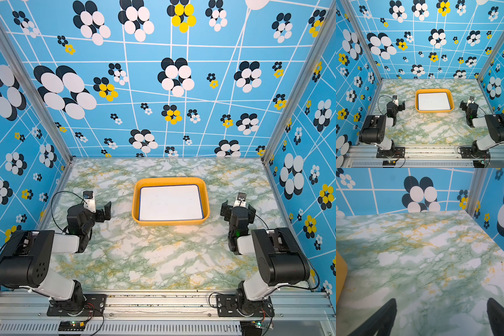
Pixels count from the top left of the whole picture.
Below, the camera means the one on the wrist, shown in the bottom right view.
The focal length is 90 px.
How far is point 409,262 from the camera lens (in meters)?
0.226

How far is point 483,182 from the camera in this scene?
35.6 cm

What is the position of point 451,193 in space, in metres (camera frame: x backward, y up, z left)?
(-0.399, 0.248, -0.144)

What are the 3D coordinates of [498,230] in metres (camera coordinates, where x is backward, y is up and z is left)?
(-0.304, 0.077, -0.295)

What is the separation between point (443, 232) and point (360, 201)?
0.323m

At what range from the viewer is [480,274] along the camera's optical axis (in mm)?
186

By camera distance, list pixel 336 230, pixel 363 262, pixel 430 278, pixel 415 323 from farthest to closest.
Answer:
pixel 336 230 > pixel 363 262 > pixel 430 278 > pixel 415 323

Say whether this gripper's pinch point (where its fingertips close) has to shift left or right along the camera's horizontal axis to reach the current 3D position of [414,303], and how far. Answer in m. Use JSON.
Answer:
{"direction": "left", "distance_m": 0.027}

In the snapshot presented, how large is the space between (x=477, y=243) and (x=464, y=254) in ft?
0.215

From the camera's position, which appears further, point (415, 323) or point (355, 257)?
point (355, 257)

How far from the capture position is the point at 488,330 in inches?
4.98

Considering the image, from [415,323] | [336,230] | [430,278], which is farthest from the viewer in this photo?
[336,230]

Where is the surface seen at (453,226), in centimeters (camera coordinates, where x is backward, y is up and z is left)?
(-31.9, 8.4, -12.0)

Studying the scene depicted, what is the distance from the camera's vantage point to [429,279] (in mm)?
191

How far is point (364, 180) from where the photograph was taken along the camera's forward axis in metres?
0.352

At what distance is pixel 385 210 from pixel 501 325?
1.501ft

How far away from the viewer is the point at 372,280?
204mm

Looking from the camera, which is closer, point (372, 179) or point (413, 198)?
point (372, 179)

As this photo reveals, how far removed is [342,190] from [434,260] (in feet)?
1.256

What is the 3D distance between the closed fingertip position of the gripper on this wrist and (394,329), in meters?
0.093

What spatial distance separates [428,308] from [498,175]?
44.4 centimetres

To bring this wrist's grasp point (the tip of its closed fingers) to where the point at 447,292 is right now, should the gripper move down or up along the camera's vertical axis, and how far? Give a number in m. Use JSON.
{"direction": "down", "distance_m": 0.022}

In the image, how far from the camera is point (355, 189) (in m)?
0.366

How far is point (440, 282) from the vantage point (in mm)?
184

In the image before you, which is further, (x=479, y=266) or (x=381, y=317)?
(x=479, y=266)

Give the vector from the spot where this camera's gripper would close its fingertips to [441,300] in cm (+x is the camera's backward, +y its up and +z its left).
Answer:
(-6.9, -3.0, -2.0)

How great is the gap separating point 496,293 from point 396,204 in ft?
1.416
